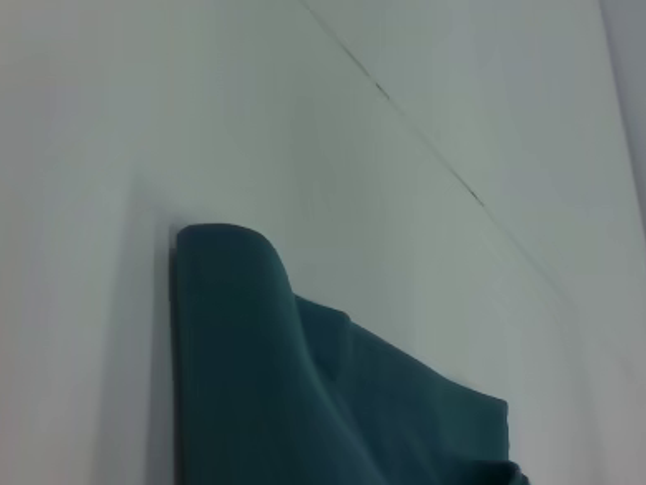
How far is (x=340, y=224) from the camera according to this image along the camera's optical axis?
418mm

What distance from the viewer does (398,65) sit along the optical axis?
533mm

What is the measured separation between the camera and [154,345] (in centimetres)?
28.5

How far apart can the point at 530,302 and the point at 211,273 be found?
0.361m

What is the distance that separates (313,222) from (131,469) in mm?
156

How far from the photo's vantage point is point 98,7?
305 mm

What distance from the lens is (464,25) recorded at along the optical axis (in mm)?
665

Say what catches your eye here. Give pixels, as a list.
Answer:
- shirt (274, 462)

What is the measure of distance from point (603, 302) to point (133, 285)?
56.9cm

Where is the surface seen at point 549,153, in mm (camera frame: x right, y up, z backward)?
(168, 67, -768)

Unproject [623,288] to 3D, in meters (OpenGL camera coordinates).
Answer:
(0.245, -0.037, -0.858)

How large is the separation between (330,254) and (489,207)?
22.5 centimetres

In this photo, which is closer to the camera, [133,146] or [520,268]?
[133,146]

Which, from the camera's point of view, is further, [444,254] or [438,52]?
[438,52]

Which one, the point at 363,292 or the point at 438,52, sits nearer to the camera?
the point at 363,292

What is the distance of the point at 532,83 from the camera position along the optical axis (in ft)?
2.558

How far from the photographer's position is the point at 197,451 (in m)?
0.279

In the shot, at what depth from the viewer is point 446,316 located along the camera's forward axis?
49.4cm
